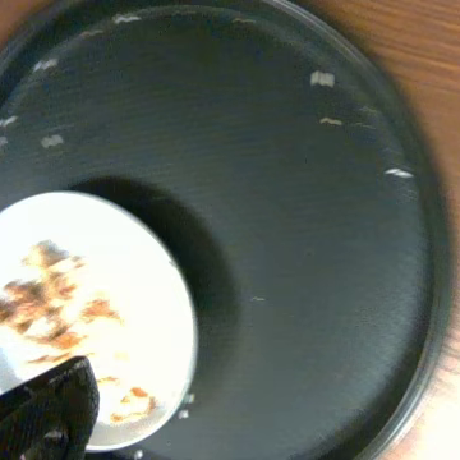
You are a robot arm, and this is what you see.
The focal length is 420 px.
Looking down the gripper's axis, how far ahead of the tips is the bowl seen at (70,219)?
7.7 inches
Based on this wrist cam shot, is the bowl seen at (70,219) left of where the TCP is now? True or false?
true
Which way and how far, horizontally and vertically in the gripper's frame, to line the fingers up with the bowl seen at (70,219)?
6.1 inches to the left and 1.7 inches down
